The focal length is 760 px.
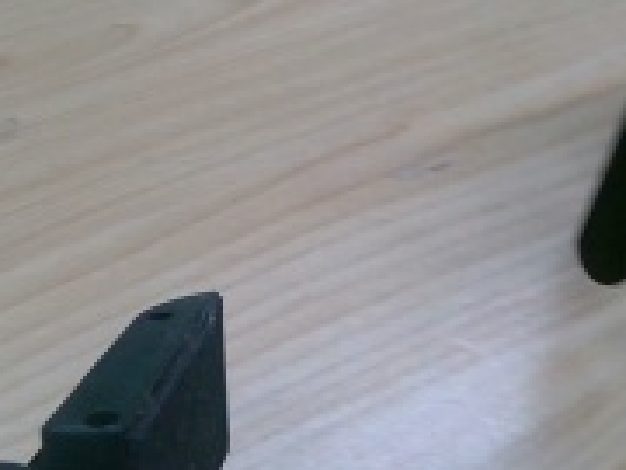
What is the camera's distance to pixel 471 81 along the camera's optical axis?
0.806 feet

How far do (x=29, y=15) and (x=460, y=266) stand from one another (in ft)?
0.593

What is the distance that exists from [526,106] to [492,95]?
11 millimetres

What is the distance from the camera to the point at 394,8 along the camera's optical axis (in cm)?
27.9

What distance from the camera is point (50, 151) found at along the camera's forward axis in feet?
0.723

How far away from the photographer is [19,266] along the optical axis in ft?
0.615

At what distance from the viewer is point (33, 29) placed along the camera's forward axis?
10.56 inches

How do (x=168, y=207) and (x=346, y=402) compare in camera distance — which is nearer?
(x=346, y=402)

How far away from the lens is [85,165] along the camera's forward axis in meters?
0.215

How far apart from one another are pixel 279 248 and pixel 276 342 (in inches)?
1.19

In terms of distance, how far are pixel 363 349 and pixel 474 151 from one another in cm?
8.0

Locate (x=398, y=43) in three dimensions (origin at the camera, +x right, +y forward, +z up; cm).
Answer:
(3.0, 26.2, 6.4)

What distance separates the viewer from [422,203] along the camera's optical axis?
203 mm

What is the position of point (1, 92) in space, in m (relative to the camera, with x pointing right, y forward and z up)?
(-0.094, 0.241, 0.043)

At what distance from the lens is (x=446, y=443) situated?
14.9 centimetres

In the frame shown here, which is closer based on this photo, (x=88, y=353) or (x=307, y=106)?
(x=88, y=353)

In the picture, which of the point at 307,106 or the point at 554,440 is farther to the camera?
the point at 307,106

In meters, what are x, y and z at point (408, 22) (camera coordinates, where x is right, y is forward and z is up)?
(0.034, 0.272, 0.074)

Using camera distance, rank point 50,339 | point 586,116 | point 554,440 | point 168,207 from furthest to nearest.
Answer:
1. point 586,116
2. point 168,207
3. point 50,339
4. point 554,440

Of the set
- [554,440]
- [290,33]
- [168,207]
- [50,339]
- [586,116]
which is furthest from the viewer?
[290,33]

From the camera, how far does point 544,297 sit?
178 millimetres

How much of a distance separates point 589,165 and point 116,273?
13.3 cm

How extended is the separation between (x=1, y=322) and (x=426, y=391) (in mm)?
97
